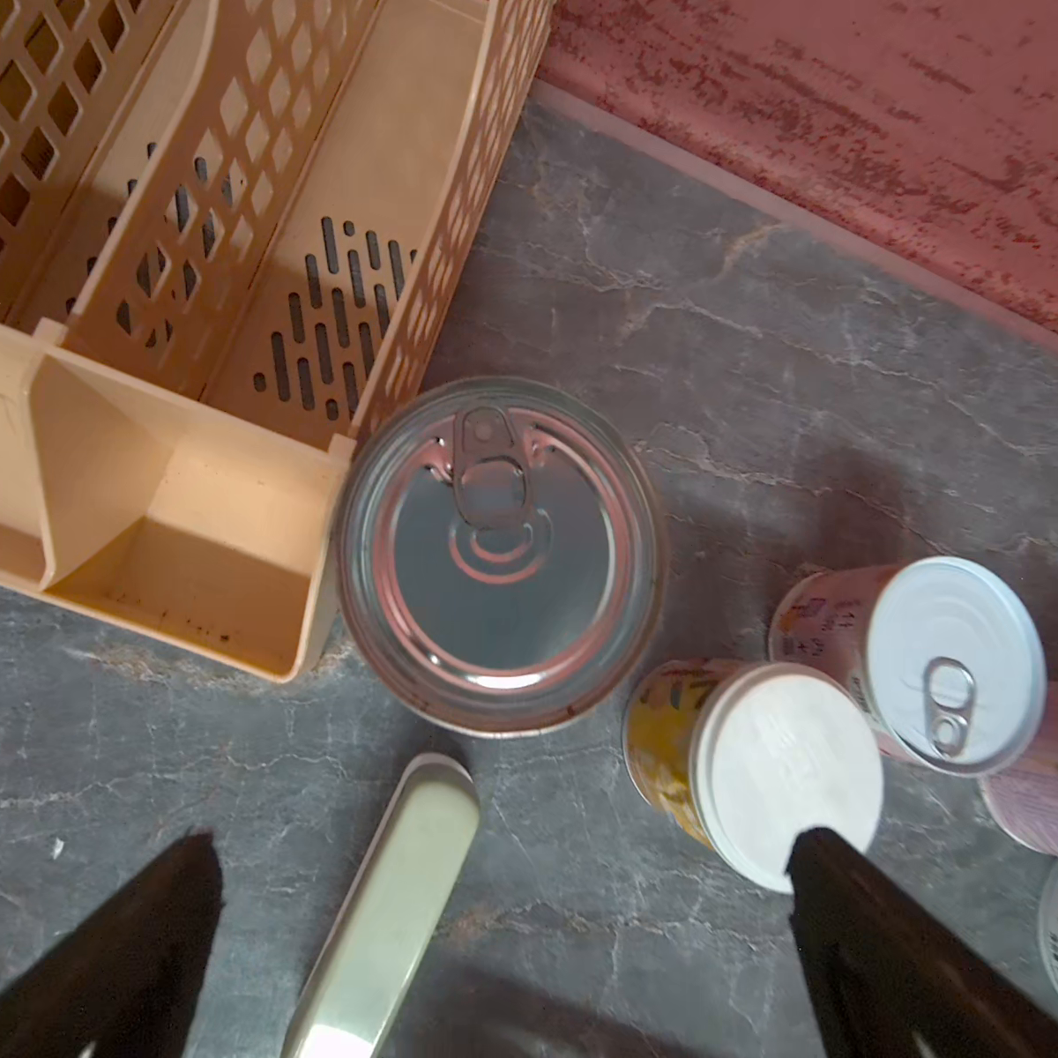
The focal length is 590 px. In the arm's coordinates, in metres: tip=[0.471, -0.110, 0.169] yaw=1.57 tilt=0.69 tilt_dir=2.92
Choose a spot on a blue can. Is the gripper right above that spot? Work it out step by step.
Blue can: pixel (494, 549)
Where the gripper would land: (439, 733)
Gap right in the picture ≈ 0.006 m
Gap up in the picture ≈ 0.055 m
Picture right, in the arm's axes = (cos(yaw), sin(yaw)) = (cos(1.57), sin(1.57)) = (0.001, 1.000)
Picture up, in the arm's axes = (-sin(yaw), cos(yaw)) = (-1.000, 0.001)
Move = gap right × picture right + gap up × picture up = 0.006 × (0.001, 1.000) + 0.055 × (-1.000, 0.001) = (-0.055, 0.006) m
Goal = tip + move = (0.471, -0.110) + (-0.055, 0.006) = (0.416, -0.104) m
Distance to move = √((-0.055)² + 0.006²) = 0.055 m
Lined up (within 0.02 m)? 0.055 ≥ 0.02, so no
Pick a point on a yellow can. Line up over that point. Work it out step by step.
Yellow can: pixel (763, 750)
Where the gripper would land: (439, 733)
Gap right in the picture ≈ 0.098 m
Gap up in the picture ≈ 0.001 m
Picture right, in the arm's axes = (cos(yaw), sin(yaw)) = (cos(1.57), sin(1.57)) = (0.001, 1.000)
Picture up, in the arm's axes = (-sin(yaw), cos(yaw)) = (-1.000, 0.001)
Move = gap right × picture right + gap up × picture up = 0.098 × (0.001, 1.000) + 0.001 × (-1.000, 0.001) = (-0.001, 0.098) m
Goal = tip + move = (0.471, -0.110) + (-0.001, 0.098) = (0.470, -0.012) m
Distance to move = √((-0.001)² + 0.098²) = 0.098 m
Lined up already (within 0.02 m)? 0.098 ≥ 0.02, so no
